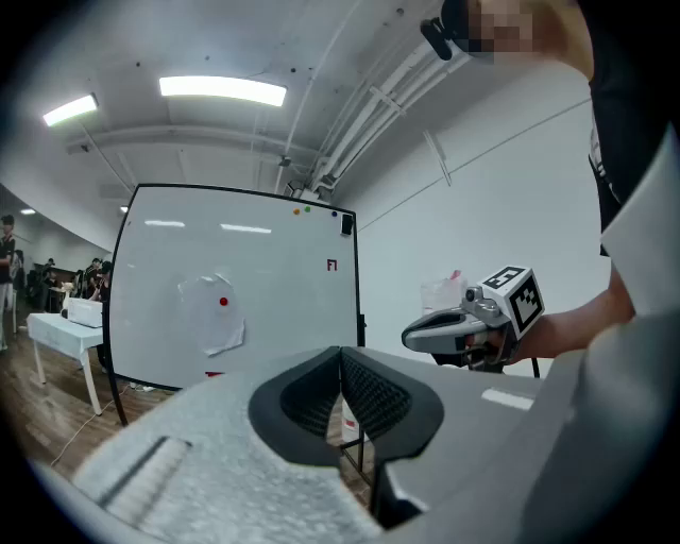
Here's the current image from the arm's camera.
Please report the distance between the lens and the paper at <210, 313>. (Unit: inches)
About 20.4 in.
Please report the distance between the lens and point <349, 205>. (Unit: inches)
About 93.1 in.
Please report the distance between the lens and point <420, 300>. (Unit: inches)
About 48.6 in.
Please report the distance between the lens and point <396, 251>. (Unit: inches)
About 59.6 in.
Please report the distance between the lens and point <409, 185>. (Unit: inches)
About 54.7 in.
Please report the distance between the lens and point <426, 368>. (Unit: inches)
About 2.5 in.
